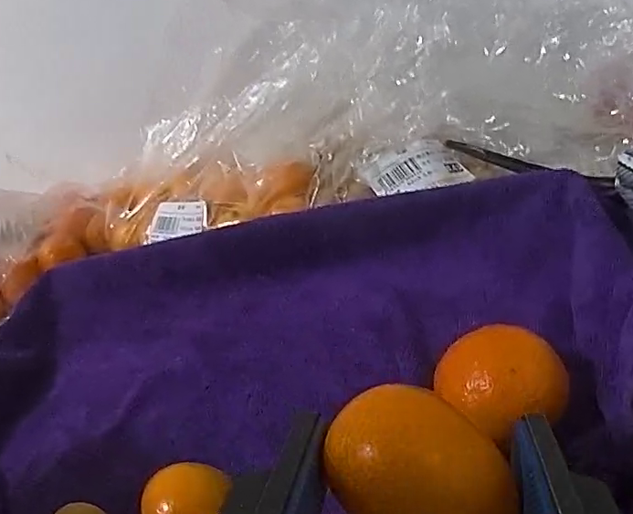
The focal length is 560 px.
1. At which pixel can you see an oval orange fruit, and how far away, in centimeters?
(422,469), 9.4 centimetres
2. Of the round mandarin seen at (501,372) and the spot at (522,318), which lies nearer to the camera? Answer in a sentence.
Of the round mandarin seen at (501,372) and the spot at (522,318), nearest the camera position is the round mandarin seen at (501,372).
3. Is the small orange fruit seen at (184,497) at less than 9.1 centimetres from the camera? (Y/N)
N
